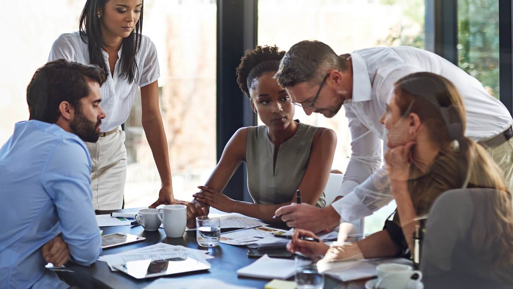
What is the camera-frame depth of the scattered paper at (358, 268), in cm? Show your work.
Edge pixels: (319, 272), (411, 265)
Actual size across the view: about 22.7 cm
Apparent size = sqrt((411 - 319)^2 + (272 - 265)^2) = 92 px
Focal length: about 610 px
Distance = focal length * actual size / apparent size = 610 * 22.7 / 92 = 150.5 cm
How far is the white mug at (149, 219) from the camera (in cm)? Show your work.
Edge pixels: (135, 220), (160, 220)
Actual size across the view: about 8.2 cm
Apparent size = 160 - 135 = 25 px
Distance = focal length * actual size / apparent size = 610 * 8.2 / 25 = 200.1 cm
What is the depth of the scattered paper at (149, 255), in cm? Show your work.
Edge pixels: (98, 259), (204, 252)
Actual size across the view: about 29.8 cm
Apparent size = sqrt((204 - 98)^2 + (259 - 252)^2) = 106 px
Distance = focal length * actual size / apparent size = 610 * 29.8 / 106 = 171.5 cm
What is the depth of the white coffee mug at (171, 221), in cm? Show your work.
Edge pixels: (172, 204), (172, 238)
Actual size across the view: about 10.5 cm
Apparent size = 238 - 204 = 34 px
Distance = focal length * actual size / apparent size = 610 * 10.5 / 34 = 188.4 cm
